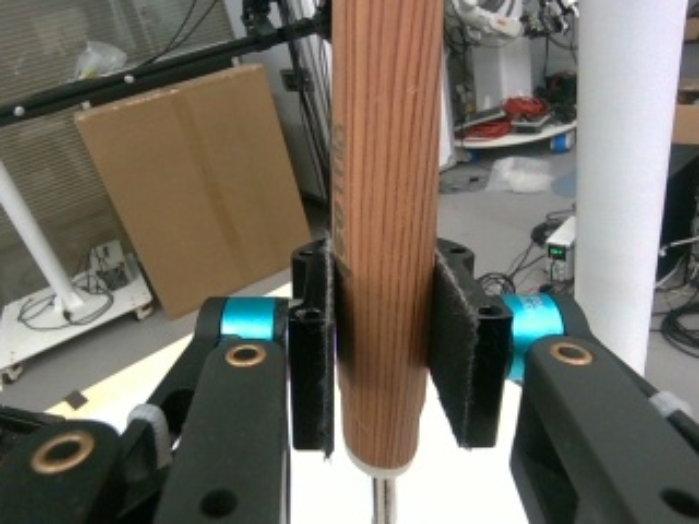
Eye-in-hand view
Q: Depth estimate for the point at (x=527, y=225), please. In cm, please. Round it.
A: The camera is 208 centimetres from the point at (x=527, y=225).
Q: Estimate, in the real 3D scene, the distance from the point at (x=1, y=453) to the point at (x=571, y=167). In cm, please. Round it.
A: Just about 262 centimetres.
Q: The point at (x=1, y=453) — depth? In cm, please. Round it.
A: It's about 38 centimetres away.
Q: How far does the camera sit from the point at (x=62, y=215)? In cm, please. Round it.
A: Roughly 230 centimetres from the viewpoint.
Q: Give me the direct distance from the point at (x=527, y=225) to the point at (x=62, y=215). In cm, please. Round it.
A: Roughly 221 centimetres.
Q: I need to know: is the point at (x=660, y=492) over 3 centimetres from the camera? (yes/no)
A: Yes.
Q: Of the point at (x=571, y=167) and the point at (x=90, y=380), which one is farther from the camera?
A: My answer is the point at (x=571, y=167).
Q: Please determine how far apart the point at (x=90, y=380) and the point at (x=660, y=492) are. In cm, please. Round it.
A: Around 205 centimetres.
